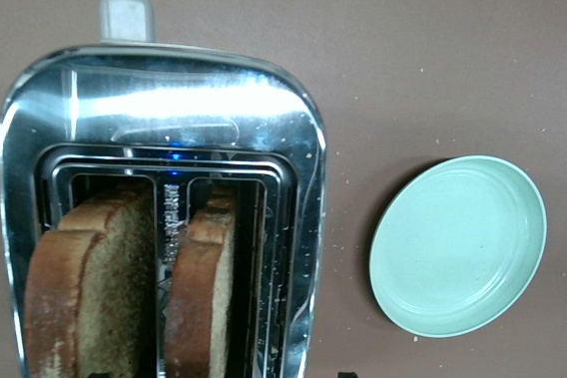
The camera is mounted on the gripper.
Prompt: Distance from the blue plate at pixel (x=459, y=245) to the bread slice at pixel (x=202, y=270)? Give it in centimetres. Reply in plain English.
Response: The direct distance between the bread slice at pixel (x=202, y=270) and the blue plate at pixel (x=459, y=245) works out to 36.0cm.

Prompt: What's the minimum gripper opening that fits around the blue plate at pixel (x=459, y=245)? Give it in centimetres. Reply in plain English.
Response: The estimated width of the blue plate at pixel (x=459, y=245) is 19.8cm.

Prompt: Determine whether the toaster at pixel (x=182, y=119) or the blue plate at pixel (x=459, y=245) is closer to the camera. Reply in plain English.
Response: Between the toaster at pixel (x=182, y=119) and the blue plate at pixel (x=459, y=245), the one more in the foreground is the toaster.

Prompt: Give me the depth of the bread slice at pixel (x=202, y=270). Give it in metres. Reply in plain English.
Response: In this image, the depth of the bread slice at pixel (x=202, y=270) is roughly 0.158m.

